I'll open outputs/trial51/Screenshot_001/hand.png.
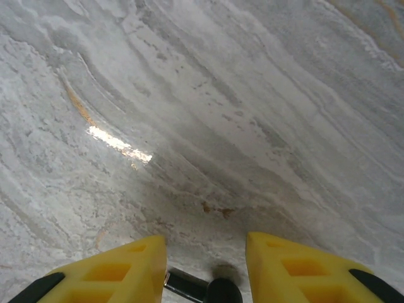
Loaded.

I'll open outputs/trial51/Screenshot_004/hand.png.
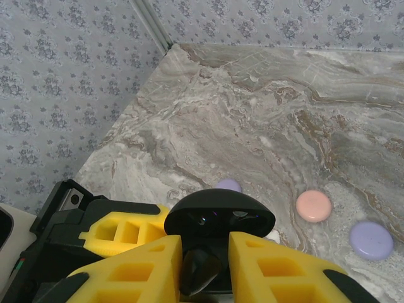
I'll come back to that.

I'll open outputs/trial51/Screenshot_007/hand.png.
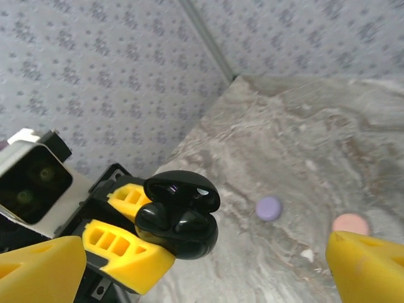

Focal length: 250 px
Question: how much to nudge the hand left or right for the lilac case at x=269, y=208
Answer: right 128 millimeters

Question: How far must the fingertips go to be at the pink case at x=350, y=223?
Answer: 369 millimeters

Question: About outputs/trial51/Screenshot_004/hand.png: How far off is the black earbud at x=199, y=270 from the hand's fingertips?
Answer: 11 millimeters

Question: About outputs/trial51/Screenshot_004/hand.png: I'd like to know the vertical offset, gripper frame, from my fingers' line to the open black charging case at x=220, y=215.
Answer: up 5 millimeters

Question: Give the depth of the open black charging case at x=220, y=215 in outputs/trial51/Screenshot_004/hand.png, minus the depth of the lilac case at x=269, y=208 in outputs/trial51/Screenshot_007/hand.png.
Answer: -369 millimeters

